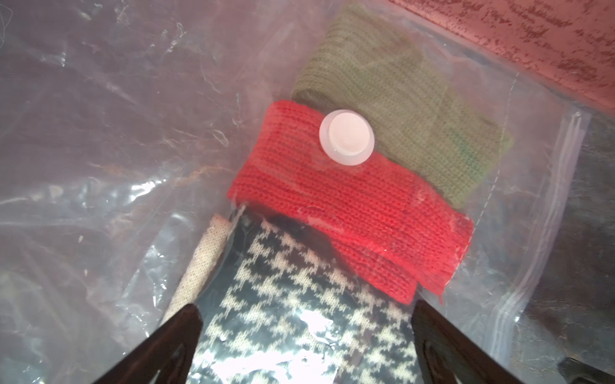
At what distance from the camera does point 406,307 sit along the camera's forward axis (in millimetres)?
189

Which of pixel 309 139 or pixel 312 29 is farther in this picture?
pixel 312 29

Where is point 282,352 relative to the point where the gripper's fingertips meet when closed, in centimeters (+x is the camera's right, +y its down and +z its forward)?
(-1.7, 6.1, 6.3)

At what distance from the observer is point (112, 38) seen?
229 mm

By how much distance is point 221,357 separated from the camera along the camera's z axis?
14.6 centimetres

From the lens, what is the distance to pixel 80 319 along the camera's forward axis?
188mm

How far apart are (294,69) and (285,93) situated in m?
0.03

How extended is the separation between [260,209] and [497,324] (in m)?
0.28

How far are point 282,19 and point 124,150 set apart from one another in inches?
8.72

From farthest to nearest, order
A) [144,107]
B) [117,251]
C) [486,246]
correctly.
[486,246], [144,107], [117,251]

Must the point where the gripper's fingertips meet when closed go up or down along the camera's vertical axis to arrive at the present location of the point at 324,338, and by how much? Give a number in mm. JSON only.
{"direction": "down", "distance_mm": 59}

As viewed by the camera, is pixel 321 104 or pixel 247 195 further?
pixel 321 104

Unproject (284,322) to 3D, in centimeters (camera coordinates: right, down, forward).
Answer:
(-1.6, 9.3, 16.2)

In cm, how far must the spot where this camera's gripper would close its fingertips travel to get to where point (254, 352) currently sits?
8.8

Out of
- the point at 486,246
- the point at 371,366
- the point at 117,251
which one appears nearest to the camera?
the point at 371,366

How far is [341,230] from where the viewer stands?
0.644ft

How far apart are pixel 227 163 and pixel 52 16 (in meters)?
0.23

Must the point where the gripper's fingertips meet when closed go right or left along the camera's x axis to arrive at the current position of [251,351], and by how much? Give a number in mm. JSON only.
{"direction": "left", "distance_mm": 38}

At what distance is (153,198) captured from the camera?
211 mm

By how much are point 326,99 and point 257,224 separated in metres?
0.14

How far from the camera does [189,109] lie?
0.23 metres

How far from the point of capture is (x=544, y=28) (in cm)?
25.8

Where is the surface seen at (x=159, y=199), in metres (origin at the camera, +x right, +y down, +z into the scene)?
(-0.143, 0.009, 0.211)

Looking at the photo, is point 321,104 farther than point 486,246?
No

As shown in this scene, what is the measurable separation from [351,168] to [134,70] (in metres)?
0.25

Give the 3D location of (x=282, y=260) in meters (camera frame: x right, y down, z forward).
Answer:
(-0.018, 0.051, 0.167)

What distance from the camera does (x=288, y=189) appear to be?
19.3 cm
